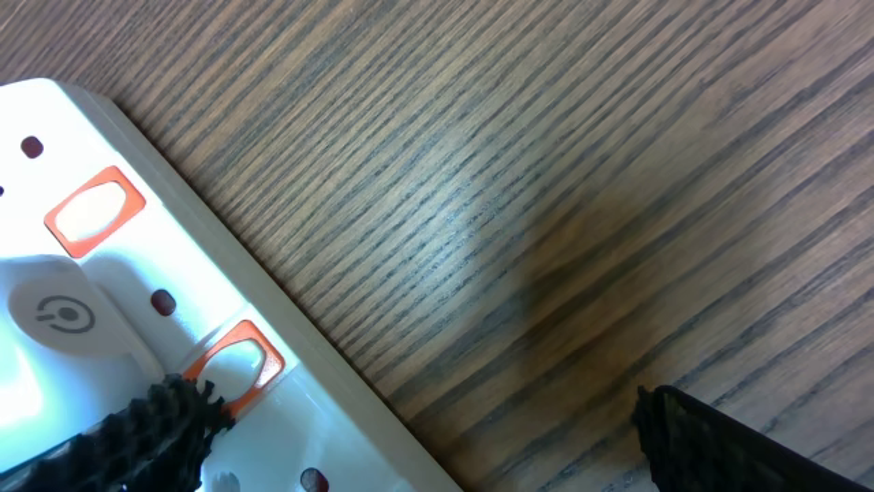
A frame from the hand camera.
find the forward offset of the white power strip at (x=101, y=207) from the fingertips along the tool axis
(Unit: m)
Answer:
0.033 m.
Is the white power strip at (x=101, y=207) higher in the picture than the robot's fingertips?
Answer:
Yes.
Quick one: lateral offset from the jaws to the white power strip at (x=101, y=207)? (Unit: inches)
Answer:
Left: 3.3 in.
